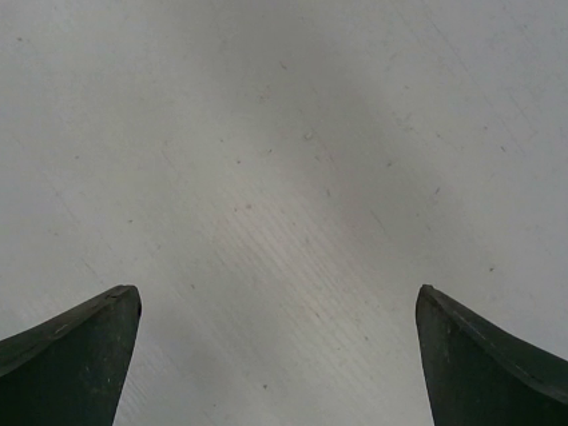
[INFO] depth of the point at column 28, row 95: 0.26 metres.
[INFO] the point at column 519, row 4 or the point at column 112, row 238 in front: The point at column 112, row 238.
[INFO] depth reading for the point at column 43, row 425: 0.10 metres.
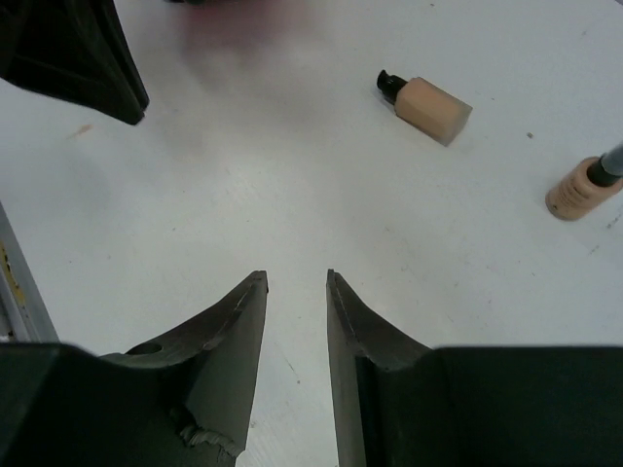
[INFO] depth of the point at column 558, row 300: 0.32 metres.
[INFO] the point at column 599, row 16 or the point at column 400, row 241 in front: The point at column 400, row 241.
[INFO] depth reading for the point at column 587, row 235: 0.34 metres.
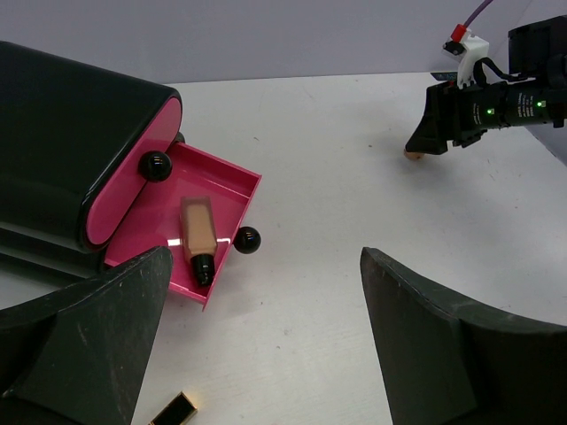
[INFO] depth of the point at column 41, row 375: 0.07 metres.
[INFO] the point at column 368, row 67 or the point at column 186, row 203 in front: The point at column 186, row 203.
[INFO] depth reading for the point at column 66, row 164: 0.28 metres.
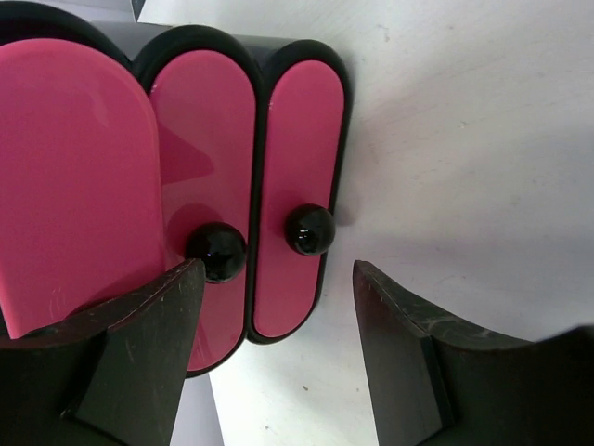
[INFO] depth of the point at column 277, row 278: 0.24 metres.
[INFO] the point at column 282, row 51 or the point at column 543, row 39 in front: The point at column 543, row 39.
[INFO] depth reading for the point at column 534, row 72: 0.14 metres.
